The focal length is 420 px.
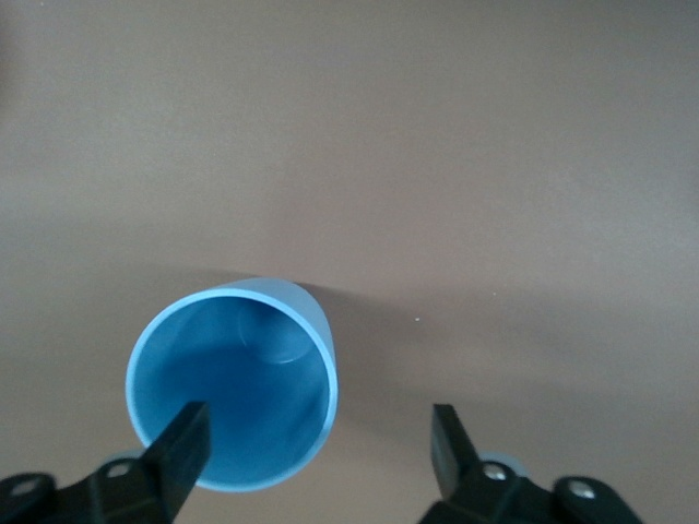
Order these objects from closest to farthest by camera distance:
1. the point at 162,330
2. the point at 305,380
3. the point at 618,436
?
1. the point at 162,330
2. the point at 305,380
3. the point at 618,436

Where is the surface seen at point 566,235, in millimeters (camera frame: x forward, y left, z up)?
(252, -128, 17)

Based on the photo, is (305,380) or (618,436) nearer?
(305,380)

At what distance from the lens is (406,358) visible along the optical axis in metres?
0.261

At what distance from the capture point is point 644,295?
10.03 inches

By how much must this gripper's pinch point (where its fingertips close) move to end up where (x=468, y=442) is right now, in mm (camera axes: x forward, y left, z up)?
(-41, -45, 7)

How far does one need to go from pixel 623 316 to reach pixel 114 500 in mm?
273

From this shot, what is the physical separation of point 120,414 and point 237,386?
9.8cm

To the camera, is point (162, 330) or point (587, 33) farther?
point (587, 33)

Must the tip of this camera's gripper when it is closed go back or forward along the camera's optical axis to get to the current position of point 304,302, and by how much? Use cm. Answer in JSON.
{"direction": "forward", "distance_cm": 3.6}

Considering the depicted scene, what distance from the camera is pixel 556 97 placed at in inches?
9.61

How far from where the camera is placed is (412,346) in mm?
260

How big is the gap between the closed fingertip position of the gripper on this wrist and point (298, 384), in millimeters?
77

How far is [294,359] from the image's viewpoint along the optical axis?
0.856ft

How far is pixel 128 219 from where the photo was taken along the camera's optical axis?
255 mm

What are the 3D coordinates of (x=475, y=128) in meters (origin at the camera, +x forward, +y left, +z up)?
(0.246, -0.072, 0.079)

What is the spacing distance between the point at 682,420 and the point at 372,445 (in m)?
0.194

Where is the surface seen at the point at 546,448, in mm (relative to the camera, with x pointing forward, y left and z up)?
(265, -123, -117)

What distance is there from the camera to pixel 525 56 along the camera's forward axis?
242 millimetres

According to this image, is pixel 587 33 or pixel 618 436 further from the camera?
pixel 618 436

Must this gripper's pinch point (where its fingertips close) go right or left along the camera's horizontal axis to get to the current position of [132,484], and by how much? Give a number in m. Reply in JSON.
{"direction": "left", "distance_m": 0.043}

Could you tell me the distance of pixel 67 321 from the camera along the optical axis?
26.2 centimetres

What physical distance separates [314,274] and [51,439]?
202mm

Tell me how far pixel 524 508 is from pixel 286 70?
238 millimetres

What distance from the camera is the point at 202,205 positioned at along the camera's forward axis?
0.831ft

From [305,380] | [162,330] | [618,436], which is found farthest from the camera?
[618,436]

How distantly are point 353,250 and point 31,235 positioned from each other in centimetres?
19.8
